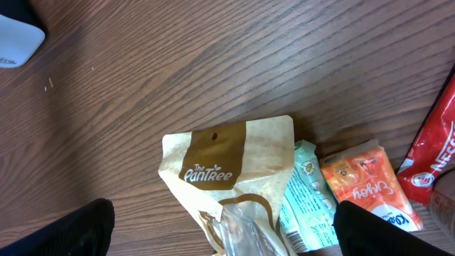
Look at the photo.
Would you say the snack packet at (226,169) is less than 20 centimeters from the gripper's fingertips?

Yep

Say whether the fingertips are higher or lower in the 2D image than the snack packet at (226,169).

Lower

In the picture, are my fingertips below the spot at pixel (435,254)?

Nope

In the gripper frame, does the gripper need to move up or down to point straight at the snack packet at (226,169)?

Down

